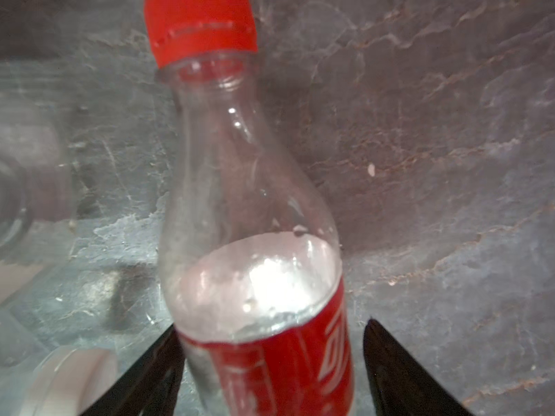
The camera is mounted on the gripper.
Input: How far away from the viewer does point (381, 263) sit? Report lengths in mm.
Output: 135 mm
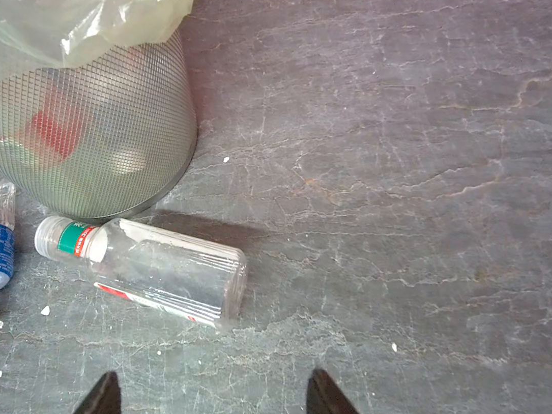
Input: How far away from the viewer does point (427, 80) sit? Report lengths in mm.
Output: 441 mm
